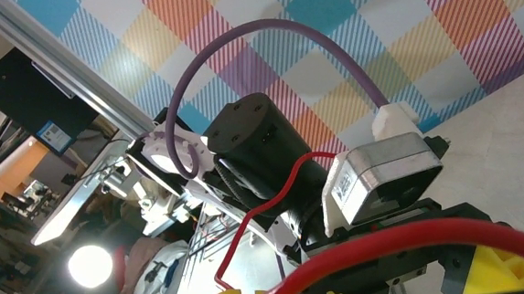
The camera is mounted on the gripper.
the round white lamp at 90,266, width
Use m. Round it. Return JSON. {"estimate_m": 0.13}
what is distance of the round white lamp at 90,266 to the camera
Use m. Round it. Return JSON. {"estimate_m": 1.13}
